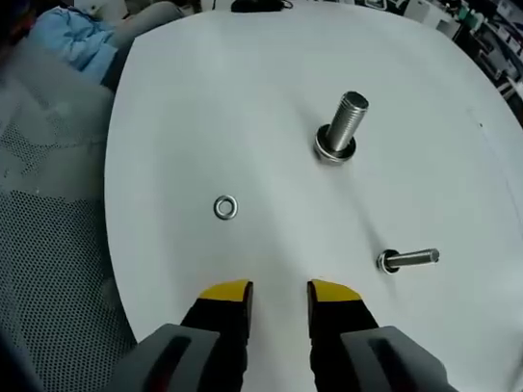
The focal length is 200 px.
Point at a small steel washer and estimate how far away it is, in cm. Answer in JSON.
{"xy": [225, 207], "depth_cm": 15.6}
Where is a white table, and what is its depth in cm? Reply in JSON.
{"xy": [191, 105], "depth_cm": 19.5}
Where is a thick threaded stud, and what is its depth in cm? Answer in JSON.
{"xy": [344, 127], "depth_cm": 13.4}
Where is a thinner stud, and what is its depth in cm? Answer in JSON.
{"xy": [410, 259], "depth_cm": 10.5}
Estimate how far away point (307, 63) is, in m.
0.228
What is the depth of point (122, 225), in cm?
14.5
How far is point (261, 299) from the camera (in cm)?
13.2
